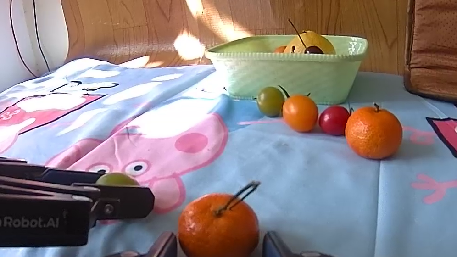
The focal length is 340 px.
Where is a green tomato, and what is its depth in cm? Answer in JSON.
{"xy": [270, 99], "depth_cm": 31.1}
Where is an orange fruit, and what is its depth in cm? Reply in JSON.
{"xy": [372, 128], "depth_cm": 21.8}
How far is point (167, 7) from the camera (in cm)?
58.7
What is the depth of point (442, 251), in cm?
14.4
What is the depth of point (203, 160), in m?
0.26
